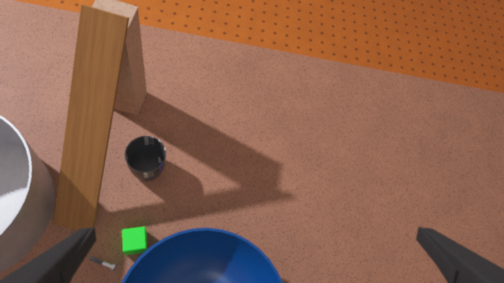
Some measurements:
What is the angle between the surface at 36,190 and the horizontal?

90 deg

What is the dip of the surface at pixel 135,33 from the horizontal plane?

90 deg

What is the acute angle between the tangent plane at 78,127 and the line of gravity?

45 deg

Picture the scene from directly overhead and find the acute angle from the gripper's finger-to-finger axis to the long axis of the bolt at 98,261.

20 deg

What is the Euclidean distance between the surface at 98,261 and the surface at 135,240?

5 cm

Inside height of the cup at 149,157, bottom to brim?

4 cm

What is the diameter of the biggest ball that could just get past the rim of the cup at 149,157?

5 cm

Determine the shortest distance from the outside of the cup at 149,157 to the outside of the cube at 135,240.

6 cm

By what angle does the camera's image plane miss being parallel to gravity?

62 deg

